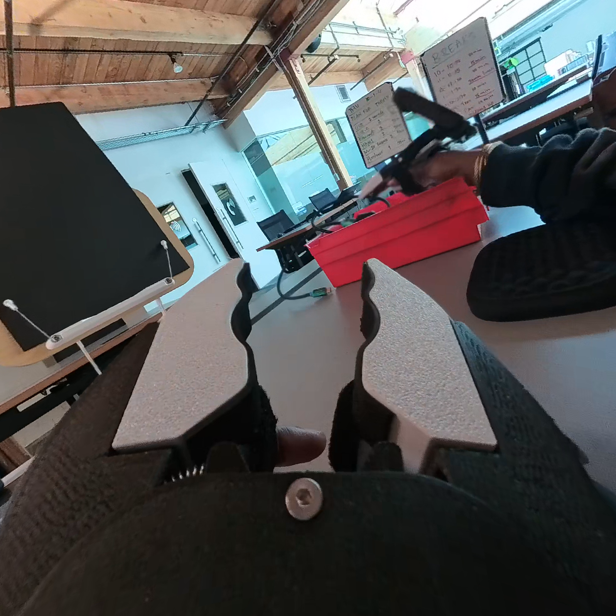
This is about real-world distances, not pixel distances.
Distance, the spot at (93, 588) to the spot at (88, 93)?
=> About 5243 millimeters
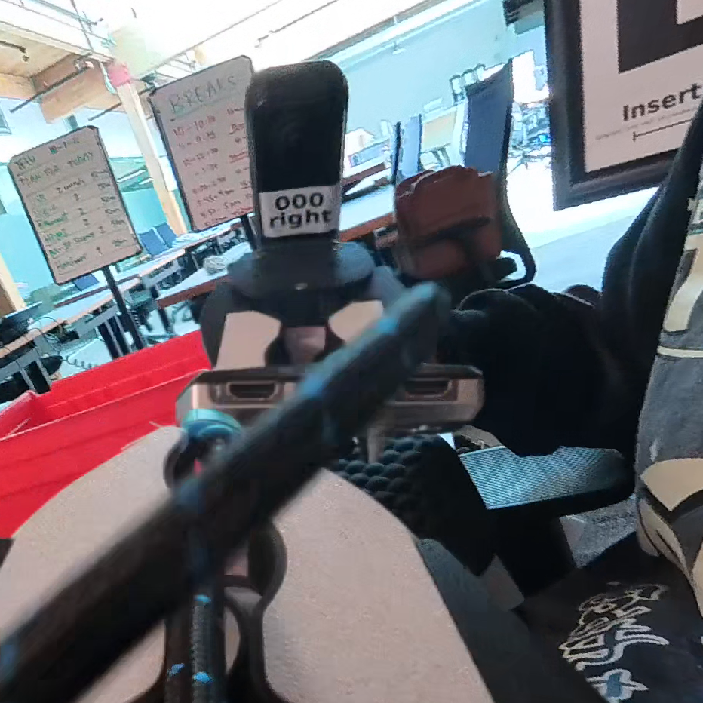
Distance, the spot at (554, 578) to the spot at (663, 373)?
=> About 230 millimeters
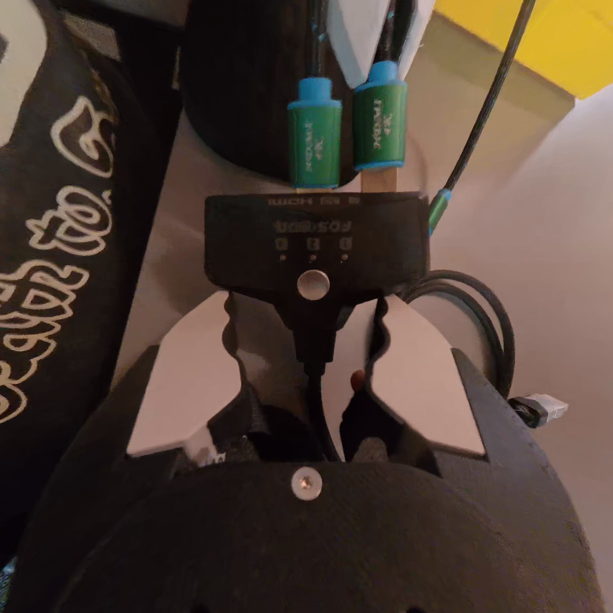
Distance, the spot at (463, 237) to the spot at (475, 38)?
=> About 212 millimeters
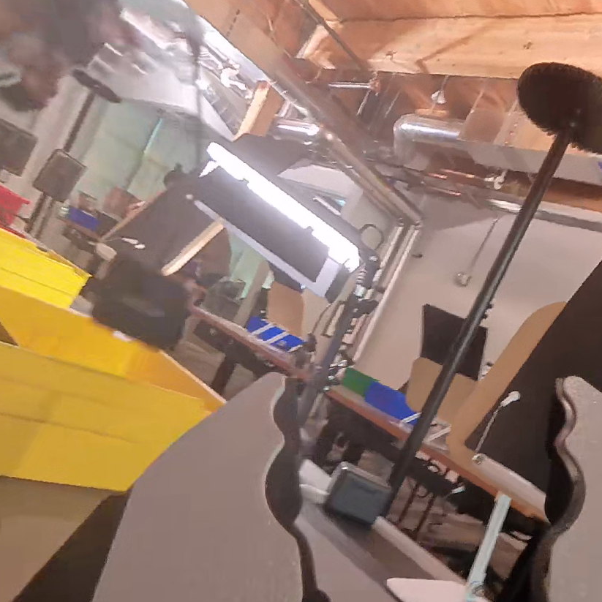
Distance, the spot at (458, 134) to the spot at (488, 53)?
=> About 542 millimeters
